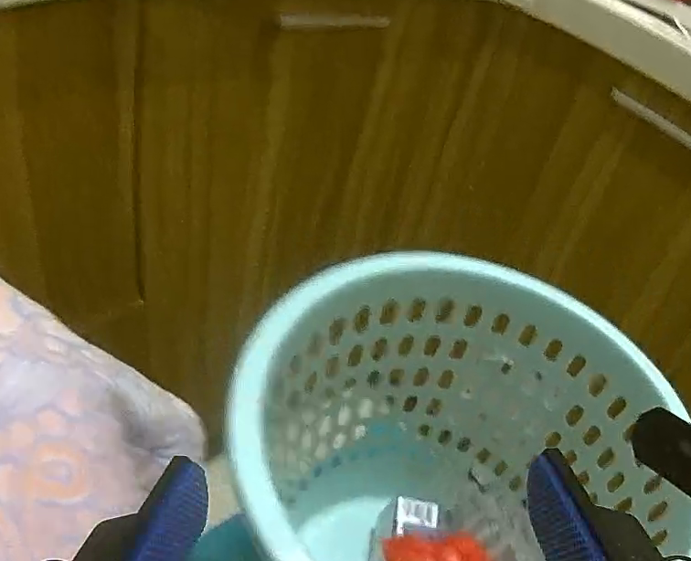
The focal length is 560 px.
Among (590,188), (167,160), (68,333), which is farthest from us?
(590,188)

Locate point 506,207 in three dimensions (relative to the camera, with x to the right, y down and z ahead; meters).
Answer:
(0.218, -0.101, 0.738)

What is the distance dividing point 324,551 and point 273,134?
0.409m

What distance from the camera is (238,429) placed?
0.235m

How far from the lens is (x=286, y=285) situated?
751 mm

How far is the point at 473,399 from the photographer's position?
0.415 meters

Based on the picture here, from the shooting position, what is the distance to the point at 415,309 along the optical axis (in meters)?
0.371

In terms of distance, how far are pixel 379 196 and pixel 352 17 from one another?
28.4 centimetres

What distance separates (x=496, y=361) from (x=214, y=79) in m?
0.345

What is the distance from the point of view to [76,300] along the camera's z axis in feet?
1.722

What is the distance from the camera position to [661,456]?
14.7 centimetres

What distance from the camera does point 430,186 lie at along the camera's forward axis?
0.828m

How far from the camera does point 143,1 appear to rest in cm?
38.4

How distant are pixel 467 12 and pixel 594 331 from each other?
460 mm

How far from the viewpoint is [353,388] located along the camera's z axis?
394 millimetres

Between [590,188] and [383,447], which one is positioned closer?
[383,447]

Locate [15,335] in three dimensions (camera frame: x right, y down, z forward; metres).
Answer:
(-0.125, 0.019, 0.185)

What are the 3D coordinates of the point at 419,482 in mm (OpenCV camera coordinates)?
(64, 176, 464)

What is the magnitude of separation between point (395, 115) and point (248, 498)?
558 millimetres

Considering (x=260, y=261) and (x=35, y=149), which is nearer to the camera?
(x=35, y=149)

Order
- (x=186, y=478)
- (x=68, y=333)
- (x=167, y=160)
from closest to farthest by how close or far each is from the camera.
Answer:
(x=186, y=478), (x=68, y=333), (x=167, y=160)

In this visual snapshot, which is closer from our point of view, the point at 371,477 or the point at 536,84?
the point at 371,477

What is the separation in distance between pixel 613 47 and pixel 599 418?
419mm
